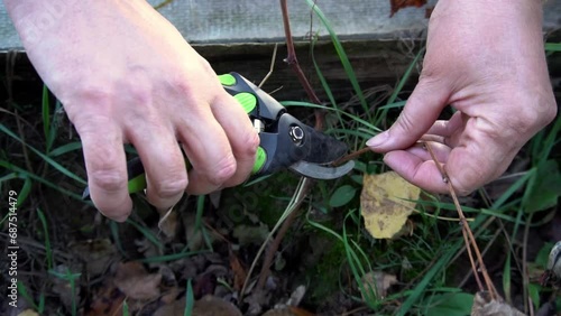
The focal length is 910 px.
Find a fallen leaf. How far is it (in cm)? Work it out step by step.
Pixel: (386, 203)
Opposite edges: (379, 238), (393, 172)
Size in the image = sqrt((393 - 379)^2 + (238 - 172)^2) = 67 px
Physical size ≈ 5.5 cm
Depth = focal length * physical size / size in the image = 910 * 5.5 / 67 = 74.7 cm
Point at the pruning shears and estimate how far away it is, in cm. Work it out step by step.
Pixel: (273, 140)
Opposite edges: (86, 187), (342, 142)
Size in the image = sqrt((342 - 86)^2 + (187 - 142)^2) = 260 px
Physical size ≈ 18.1 cm
Depth = focal length * physical size / size in the image = 910 * 18.1 / 260 = 63.4 cm
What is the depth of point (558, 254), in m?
0.600
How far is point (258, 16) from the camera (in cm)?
75.2
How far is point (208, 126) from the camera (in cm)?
55.4
